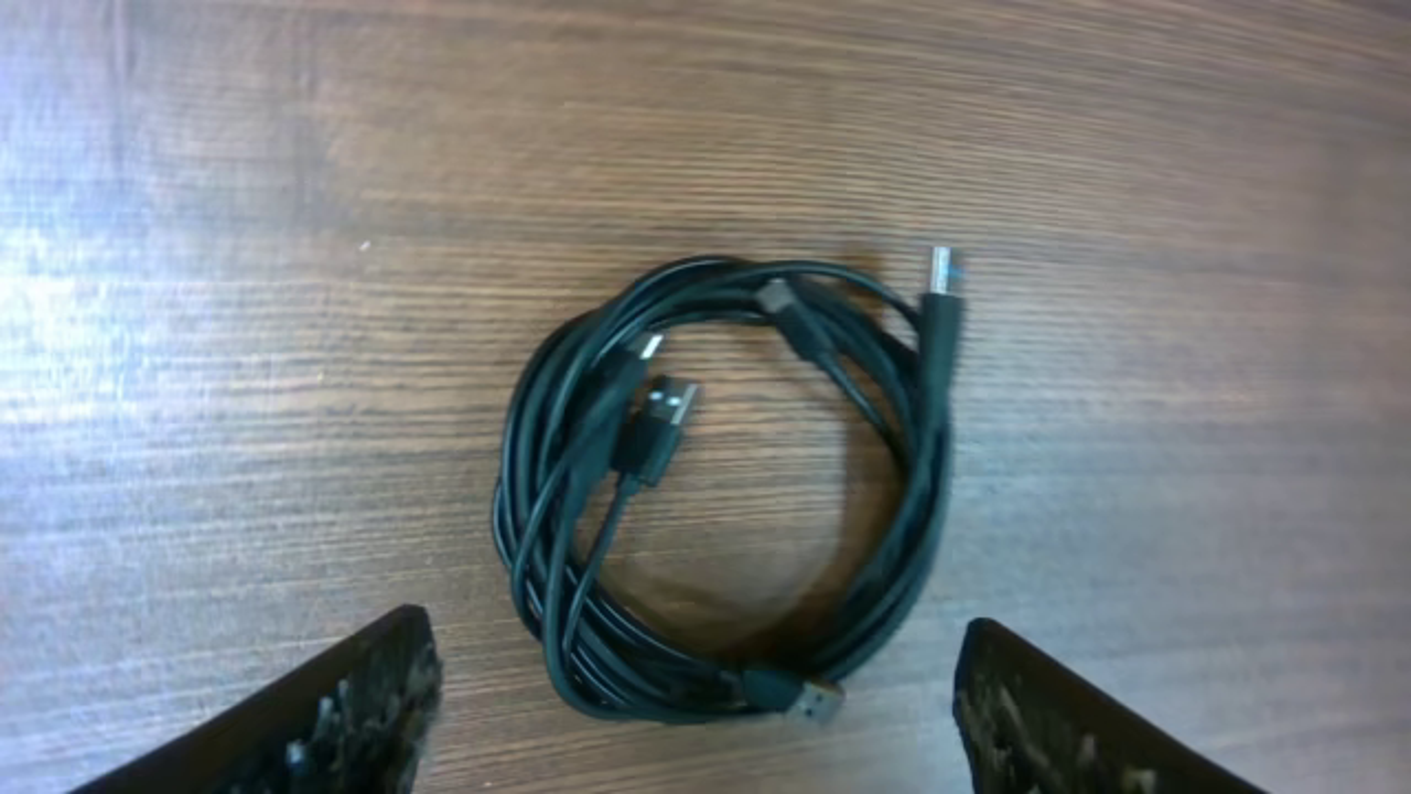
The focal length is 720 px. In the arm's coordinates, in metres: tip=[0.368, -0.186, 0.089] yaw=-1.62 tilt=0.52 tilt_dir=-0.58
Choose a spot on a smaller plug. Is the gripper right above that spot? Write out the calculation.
Smaller plug: at (649, 440)
Going straight down, the gripper lands at: (603, 525)
Error right in the image ≈ 0.011 m
Error up in the image ≈ 0.022 m
Image right, in the arm's axes = (cos(yaw), sin(yaw)) = (cos(-1.62), sin(-1.62)) = (-0.049, -0.999)
Image up, in the arm's axes = (-sin(yaw), cos(yaw)) = (0.999, -0.049)
Move = error right · image right + error up · image up = 0.011 · (-0.049, -0.999) + 0.022 · (0.999, -0.049) = (0.021, -0.012) m
Goal = tip + move = (0.368, -0.186) + (0.021, -0.012) = (0.389, -0.198) m
Distance to move = √(0.021² + (-0.012)²) = 0.024 m
Lined up (within 0.02 m)? 0.024 ≥ 0.02, so no
